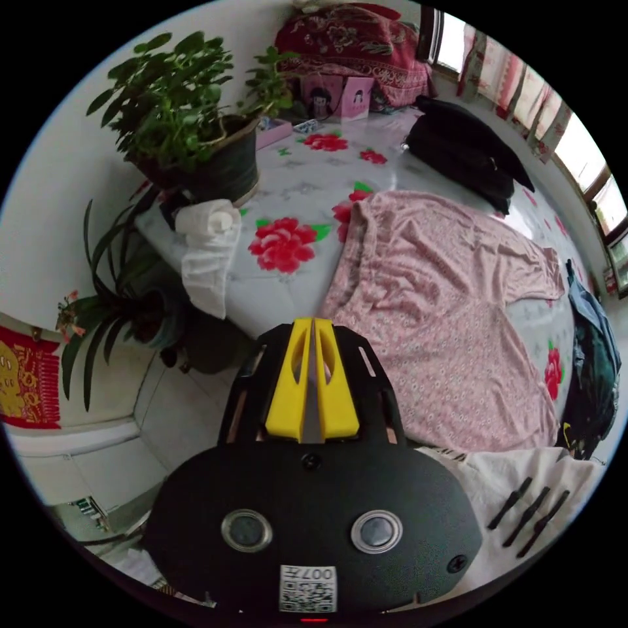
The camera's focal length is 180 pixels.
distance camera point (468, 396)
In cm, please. 26.7 centimeters.
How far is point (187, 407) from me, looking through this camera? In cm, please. 103.7 centimeters.
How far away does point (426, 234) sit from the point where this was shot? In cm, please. 34.8 centimeters.
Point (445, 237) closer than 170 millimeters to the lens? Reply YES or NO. NO.
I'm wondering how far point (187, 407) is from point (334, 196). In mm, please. 1488 millimeters.
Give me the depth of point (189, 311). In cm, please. 75.5 centimeters.
